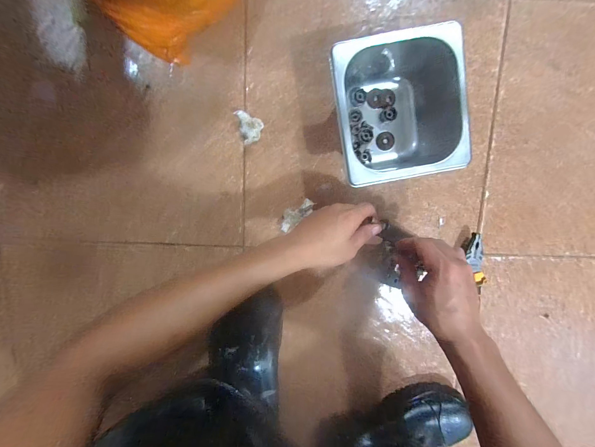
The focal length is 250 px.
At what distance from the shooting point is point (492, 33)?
0.391 m

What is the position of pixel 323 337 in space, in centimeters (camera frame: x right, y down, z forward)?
(4.7, 21.0, 46.7)

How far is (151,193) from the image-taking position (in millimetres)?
413

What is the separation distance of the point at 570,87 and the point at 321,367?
0.626 meters

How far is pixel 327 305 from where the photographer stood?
459 mm

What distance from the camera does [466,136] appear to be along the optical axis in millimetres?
320

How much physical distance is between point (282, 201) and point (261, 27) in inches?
10.36

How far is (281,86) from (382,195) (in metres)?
0.236

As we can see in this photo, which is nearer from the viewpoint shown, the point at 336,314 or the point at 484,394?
the point at 484,394

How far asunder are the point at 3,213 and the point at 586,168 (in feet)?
3.220

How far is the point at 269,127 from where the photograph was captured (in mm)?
402

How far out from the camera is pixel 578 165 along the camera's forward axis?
423 millimetres

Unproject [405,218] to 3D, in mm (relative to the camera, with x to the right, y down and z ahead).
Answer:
(183, -8, 431)

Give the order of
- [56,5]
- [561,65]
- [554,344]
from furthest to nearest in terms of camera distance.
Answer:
[554,344], [561,65], [56,5]

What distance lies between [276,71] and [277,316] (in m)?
0.391

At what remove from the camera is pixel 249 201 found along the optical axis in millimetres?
420

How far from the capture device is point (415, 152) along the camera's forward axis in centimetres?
40.0

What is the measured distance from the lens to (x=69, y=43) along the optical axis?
0.373 m

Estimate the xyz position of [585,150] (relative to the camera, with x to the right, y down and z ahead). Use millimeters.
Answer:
(479, -121, 421)

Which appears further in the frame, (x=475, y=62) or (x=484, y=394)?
(x=475, y=62)

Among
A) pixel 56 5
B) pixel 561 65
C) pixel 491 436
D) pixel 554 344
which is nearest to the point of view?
pixel 491 436

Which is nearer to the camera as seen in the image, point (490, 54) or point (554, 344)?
point (490, 54)

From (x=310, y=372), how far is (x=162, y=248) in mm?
344
